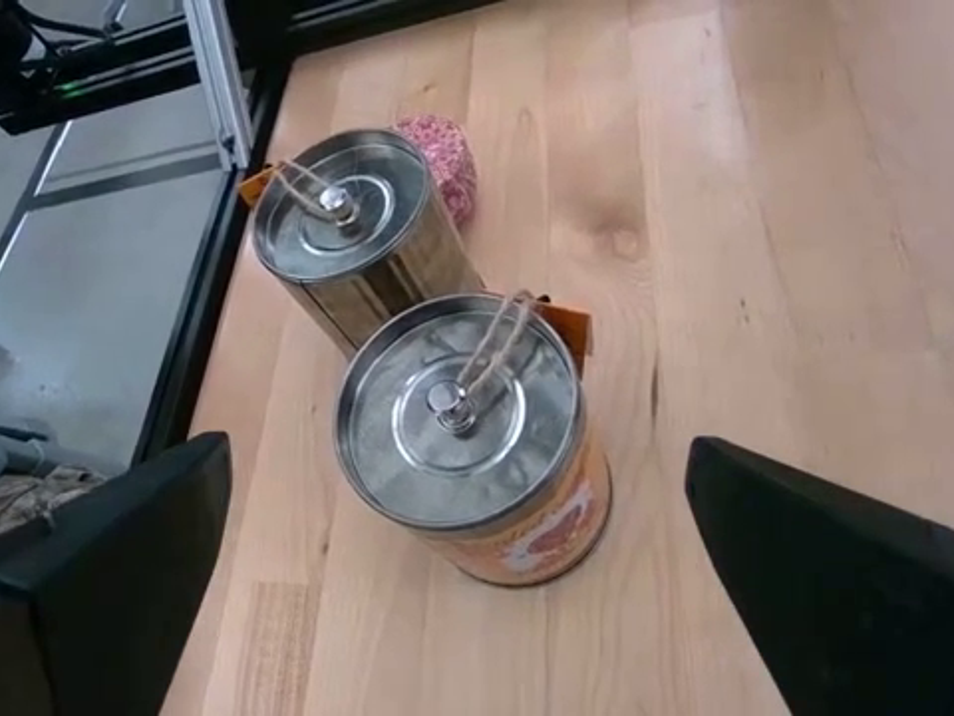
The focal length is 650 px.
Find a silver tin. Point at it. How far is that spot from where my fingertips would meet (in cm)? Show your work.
Where the fingertips would meet: pixel (470, 466), depth ≈ 10.9 cm
Silver tin: pixel (366, 257), depth ≈ 23.5 cm
Ahead = object depth - fingertip depth = 23.5 - 10.9 = 12.6 cm
Right of the fingertips ≈ -2.5 cm
Down from the fingertips ≈ -5.4 cm
Straight-line distance = √(ahead² + right² + down²) = √(12.6² + (-2.5)² + (-5.4)²) = 13.9 cm
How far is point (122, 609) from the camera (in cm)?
7.4
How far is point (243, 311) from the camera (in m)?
0.370
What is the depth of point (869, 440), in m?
0.225
